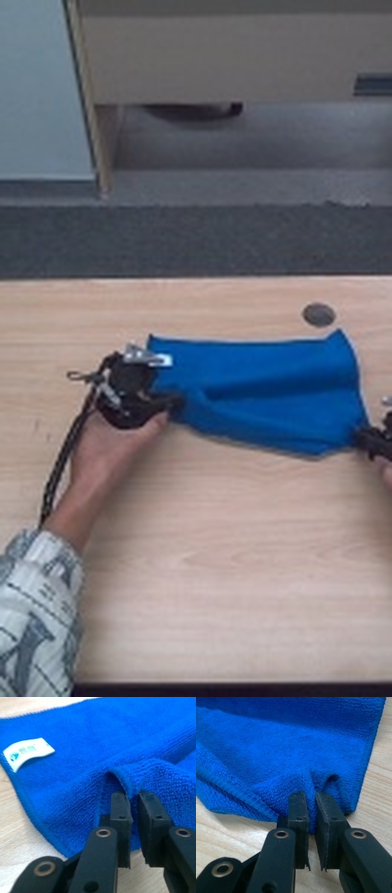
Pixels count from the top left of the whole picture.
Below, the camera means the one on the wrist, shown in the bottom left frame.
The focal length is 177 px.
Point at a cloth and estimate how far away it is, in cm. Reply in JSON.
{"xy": [169, 779], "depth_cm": 11.1}
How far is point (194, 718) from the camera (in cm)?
16.6
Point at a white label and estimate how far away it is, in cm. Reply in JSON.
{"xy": [28, 751], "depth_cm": 13.8}
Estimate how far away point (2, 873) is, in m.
0.099
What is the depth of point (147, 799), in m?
0.090
